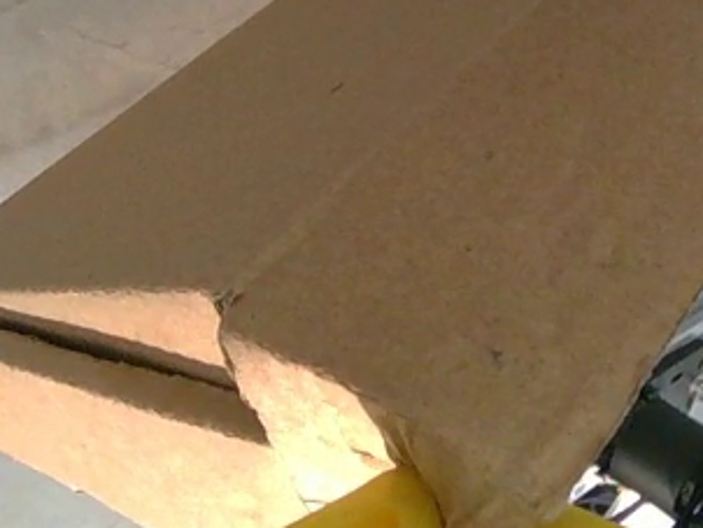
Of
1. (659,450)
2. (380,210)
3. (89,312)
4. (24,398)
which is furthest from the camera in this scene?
(659,450)

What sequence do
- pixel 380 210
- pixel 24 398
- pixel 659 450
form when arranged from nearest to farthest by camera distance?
pixel 380 210 < pixel 24 398 < pixel 659 450

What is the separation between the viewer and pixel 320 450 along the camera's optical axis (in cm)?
9.7

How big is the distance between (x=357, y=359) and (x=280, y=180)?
0.04 m

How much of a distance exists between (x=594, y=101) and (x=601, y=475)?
54.4 centimetres

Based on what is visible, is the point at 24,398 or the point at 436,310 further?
the point at 24,398

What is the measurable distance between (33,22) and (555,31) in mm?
163

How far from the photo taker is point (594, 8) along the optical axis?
0.375 feet

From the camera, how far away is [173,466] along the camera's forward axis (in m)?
0.13

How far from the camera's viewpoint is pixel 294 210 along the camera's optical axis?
105mm

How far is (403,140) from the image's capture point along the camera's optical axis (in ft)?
0.34

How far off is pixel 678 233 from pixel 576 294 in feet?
0.04

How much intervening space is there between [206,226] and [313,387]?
3.6cm

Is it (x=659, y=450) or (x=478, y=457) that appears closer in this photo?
(x=478, y=457)

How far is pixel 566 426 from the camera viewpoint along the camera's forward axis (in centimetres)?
7.8

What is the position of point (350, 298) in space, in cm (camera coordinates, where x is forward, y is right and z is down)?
(9.2, 0.0, 0.3)

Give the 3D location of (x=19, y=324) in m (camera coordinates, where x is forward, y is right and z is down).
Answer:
(0.153, -0.053, 0.009)

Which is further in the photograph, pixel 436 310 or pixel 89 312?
pixel 89 312

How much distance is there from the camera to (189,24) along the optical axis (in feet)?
0.86

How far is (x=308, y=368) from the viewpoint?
0.09 metres

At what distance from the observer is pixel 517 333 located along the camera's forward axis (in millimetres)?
84

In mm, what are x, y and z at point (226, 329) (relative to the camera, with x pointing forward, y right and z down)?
(95, -12, 6)

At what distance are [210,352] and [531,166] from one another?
0.04 m
